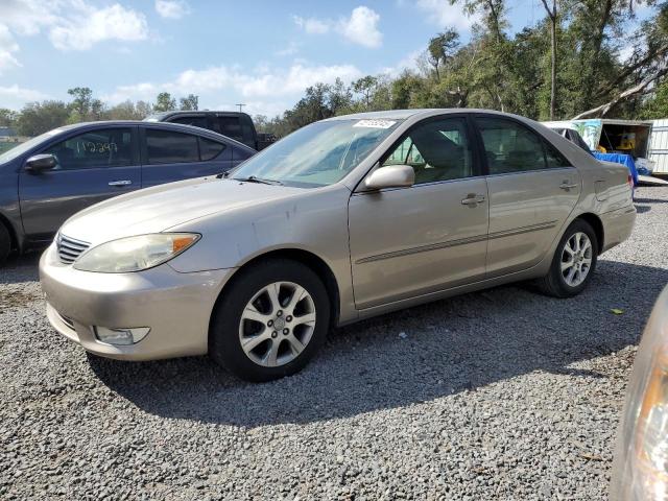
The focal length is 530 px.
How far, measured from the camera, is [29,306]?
14.4 ft

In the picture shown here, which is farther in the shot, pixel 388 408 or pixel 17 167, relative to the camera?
pixel 17 167

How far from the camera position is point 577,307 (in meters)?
4.36

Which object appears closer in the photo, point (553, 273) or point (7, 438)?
point (7, 438)

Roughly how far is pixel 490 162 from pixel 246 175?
71.5 inches

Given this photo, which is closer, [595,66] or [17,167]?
[17,167]

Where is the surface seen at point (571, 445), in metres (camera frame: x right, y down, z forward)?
(1.11, 0.91, 2.46)

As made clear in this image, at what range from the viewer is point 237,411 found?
2.76m

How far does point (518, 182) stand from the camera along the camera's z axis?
4.04 metres

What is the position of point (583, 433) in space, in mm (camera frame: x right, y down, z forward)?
(1210, 886, 2555)

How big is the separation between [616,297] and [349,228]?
9.25 feet

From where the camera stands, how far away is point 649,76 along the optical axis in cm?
3023

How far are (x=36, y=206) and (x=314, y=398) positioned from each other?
164 inches

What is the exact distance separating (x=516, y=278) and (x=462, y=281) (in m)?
0.64

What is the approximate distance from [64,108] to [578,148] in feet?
274

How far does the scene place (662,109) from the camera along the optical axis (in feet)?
90.6

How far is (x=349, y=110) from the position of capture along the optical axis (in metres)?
59.5

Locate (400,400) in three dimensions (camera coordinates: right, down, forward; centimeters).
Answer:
(36, 81, 287)

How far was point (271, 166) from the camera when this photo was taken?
3.88 meters

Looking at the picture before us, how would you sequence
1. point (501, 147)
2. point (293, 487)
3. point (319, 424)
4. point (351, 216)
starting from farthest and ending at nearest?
point (501, 147), point (351, 216), point (319, 424), point (293, 487)

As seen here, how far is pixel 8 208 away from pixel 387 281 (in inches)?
167

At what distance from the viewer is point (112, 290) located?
2646mm

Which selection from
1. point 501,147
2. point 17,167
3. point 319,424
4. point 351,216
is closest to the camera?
point 319,424
